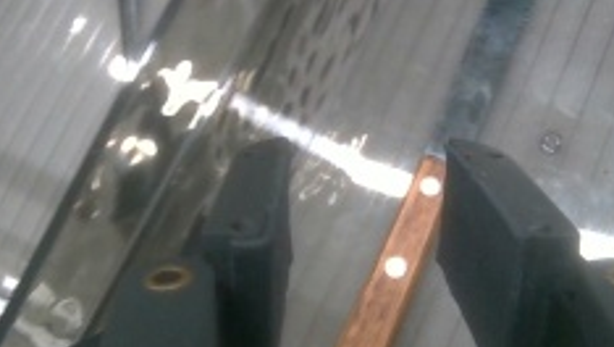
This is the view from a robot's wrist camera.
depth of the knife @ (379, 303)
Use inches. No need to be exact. Around 7 in.
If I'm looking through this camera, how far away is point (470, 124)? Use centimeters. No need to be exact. Around 19 cm.
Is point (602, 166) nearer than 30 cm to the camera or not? Yep.
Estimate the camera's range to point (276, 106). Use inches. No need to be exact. Around 7 in.
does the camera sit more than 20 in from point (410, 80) Nope.
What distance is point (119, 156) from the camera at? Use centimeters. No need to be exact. Around 13 cm.
